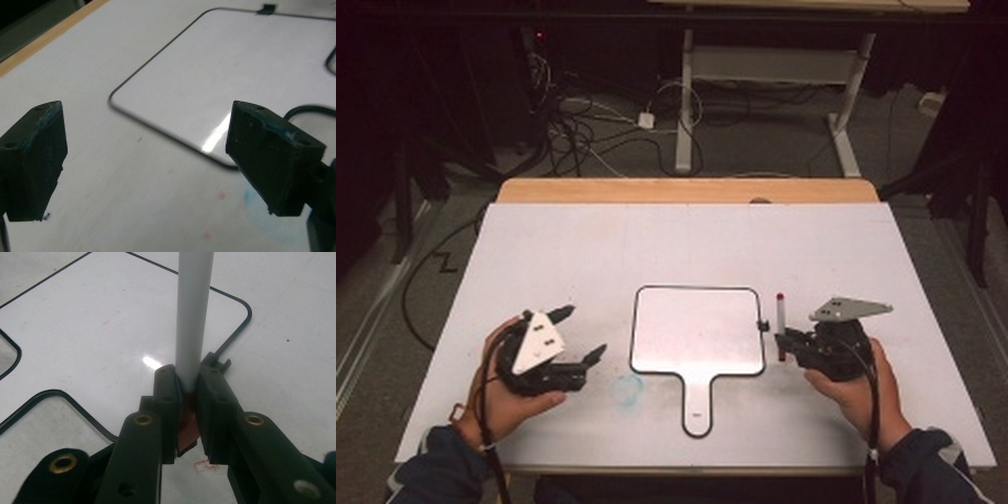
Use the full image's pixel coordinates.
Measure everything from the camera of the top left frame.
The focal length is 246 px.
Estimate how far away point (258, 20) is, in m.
0.280
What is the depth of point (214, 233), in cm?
15.3
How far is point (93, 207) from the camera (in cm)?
18.7
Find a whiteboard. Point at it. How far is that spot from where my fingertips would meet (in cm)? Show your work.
Where the fingertips would meet: pixel (145, 123), depth ≈ 10.8 cm
Whiteboard: pixel (228, 70), depth ≈ 24.0 cm
Ahead = object depth - fingertip depth = 24.0 - 10.8 = 13.2 cm
Right of the fingertips ≈ 8.7 cm
Down from the fingertips ≈ -5.7 cm
Total distance = sqrt(ahead^2 + right^2 + down^2) = sqrt(13.2^2 + 8.7^2 + (-5.7)^2) = 16.8 cm
